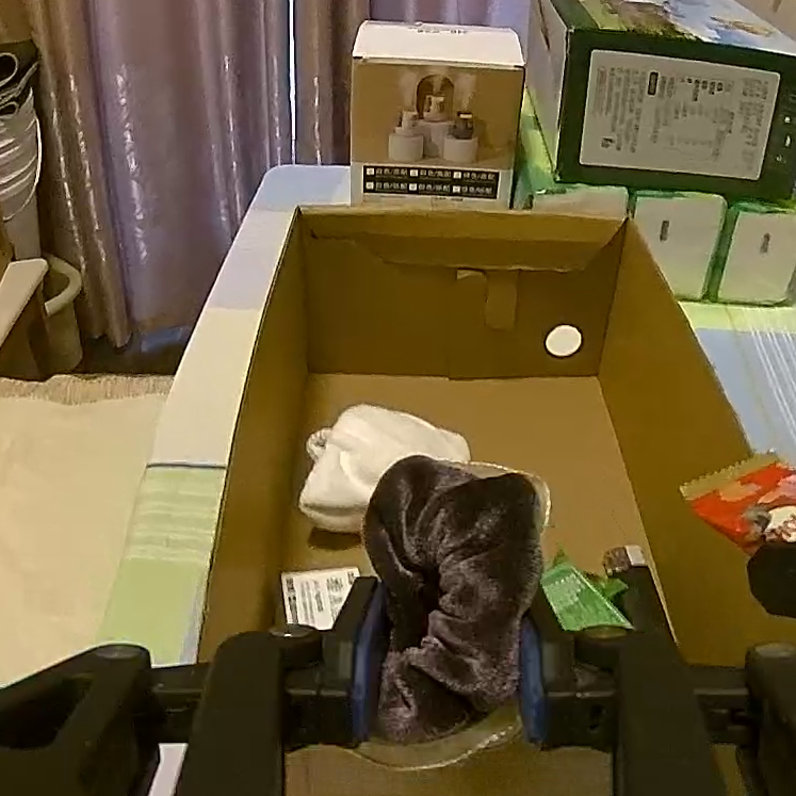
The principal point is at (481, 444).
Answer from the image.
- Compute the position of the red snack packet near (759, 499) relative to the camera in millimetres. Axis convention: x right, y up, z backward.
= [83, -26, -203]
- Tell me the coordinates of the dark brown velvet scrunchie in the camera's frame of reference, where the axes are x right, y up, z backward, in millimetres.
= [0, -24, -143]
